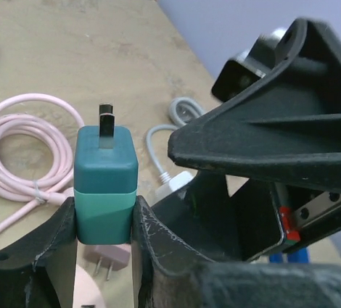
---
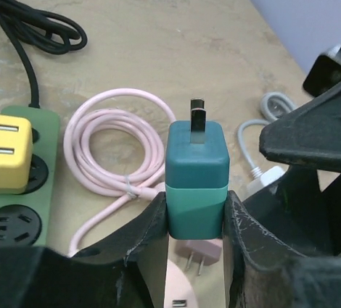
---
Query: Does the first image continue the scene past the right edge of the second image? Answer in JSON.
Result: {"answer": "yes"}
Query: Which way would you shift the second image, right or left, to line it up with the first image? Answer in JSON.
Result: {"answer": "left"}
